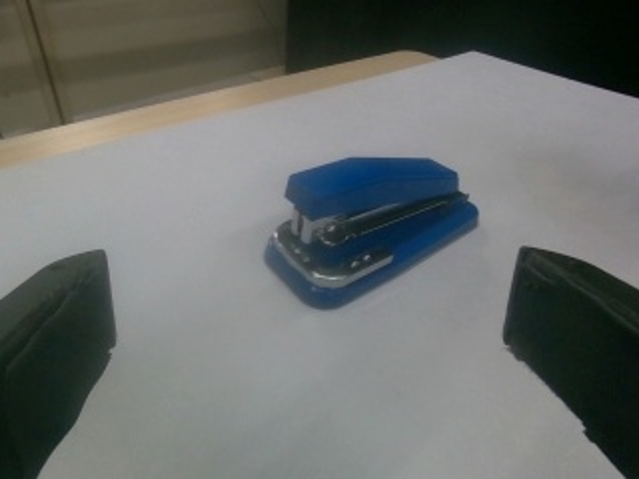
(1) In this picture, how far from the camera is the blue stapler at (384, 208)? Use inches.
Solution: About 9.1 in.
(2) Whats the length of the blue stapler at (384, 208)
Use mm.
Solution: About 116 mm.
